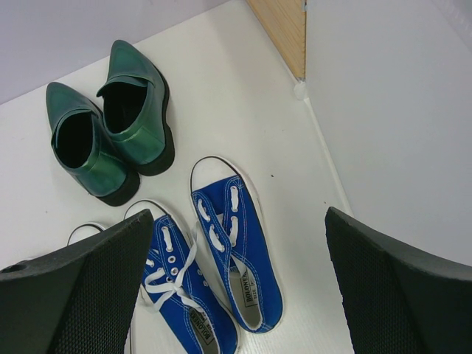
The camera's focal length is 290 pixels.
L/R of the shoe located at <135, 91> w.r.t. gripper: Left
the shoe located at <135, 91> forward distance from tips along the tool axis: 33.5cm
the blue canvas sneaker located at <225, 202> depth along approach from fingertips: 14.2cm
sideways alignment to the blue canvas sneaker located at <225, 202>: Left by 1.8cm
